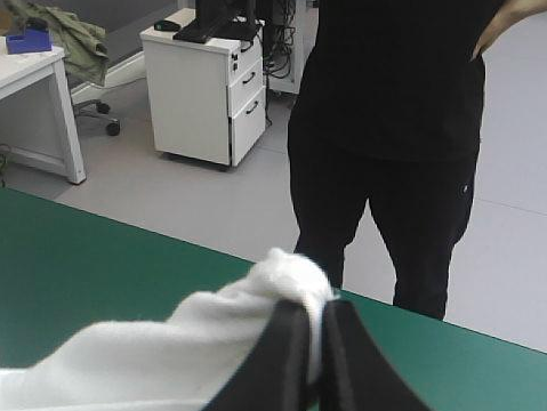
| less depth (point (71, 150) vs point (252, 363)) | point (252, 363) |
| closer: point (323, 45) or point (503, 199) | point (323, 45) |
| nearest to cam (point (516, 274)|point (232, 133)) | point (516, 274) |
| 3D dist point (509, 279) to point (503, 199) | 0.54 m |
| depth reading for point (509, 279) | 2.05 m |
